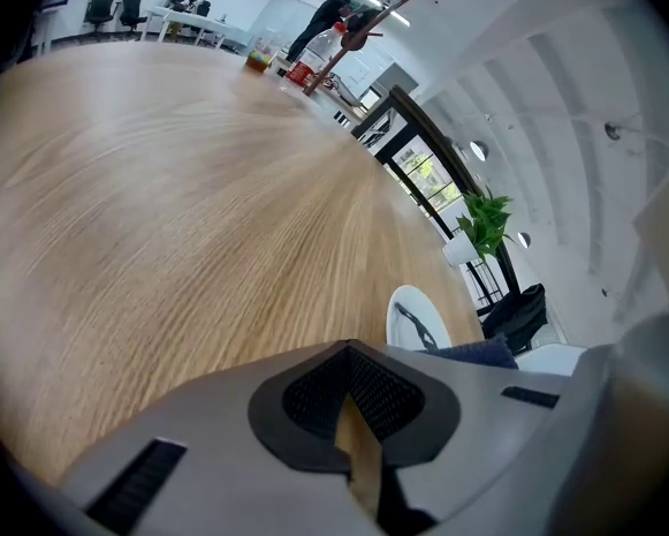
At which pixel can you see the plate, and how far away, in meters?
(415, 314), 0.186 meters

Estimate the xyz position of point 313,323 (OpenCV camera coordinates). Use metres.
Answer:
(-0.013, 0.034, 0.106)

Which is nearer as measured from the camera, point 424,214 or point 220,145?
point 220,145

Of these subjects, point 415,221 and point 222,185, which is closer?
point 222,185

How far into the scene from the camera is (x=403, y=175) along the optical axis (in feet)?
2.357

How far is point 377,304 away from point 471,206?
506mm

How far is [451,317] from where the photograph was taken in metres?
0.290

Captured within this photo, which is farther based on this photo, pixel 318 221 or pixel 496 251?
pixel 496 251

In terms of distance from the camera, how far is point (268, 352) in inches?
3.21

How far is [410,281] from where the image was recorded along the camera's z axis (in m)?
0.229

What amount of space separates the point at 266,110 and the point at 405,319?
0.352m

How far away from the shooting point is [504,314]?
0.818 metres

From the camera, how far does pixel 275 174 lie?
14.8 cm

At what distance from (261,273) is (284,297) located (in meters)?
0.020

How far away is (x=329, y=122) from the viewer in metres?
0.398

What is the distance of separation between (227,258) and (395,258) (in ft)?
0.659

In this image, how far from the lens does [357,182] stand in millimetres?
278

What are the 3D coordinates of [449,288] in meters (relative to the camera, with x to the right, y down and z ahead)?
(0.274, 0.053, 0.367)
